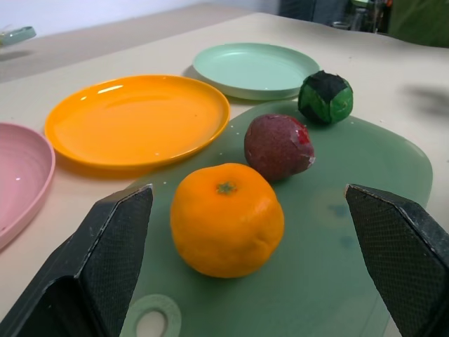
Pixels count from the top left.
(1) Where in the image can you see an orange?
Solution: [226, 220]
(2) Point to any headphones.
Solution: I can't tell, because I don't see any headphones.
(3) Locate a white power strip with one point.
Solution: There isn't a white power strip in this view.
